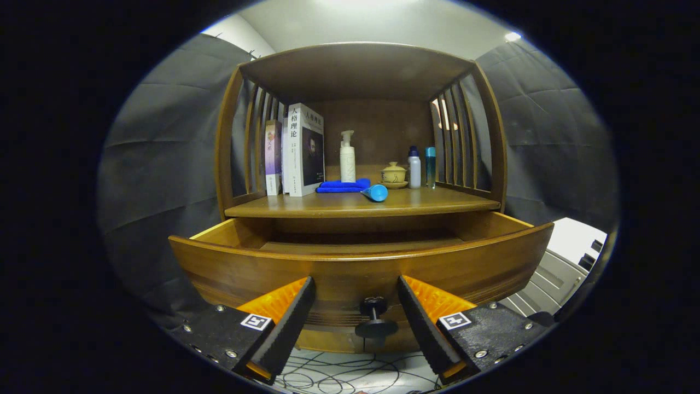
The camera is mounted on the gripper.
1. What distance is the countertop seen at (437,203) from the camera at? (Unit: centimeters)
Roughly 28.3 centimeters.
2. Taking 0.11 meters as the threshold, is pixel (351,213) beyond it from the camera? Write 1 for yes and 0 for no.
1
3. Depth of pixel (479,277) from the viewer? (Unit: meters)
Roughly 0.138 meters.
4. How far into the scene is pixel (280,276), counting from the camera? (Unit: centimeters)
Roughly 13.7 centimeters.
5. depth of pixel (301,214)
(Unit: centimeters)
Roughly 27.1 centimeters.
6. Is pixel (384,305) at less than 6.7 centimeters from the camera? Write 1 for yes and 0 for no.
0
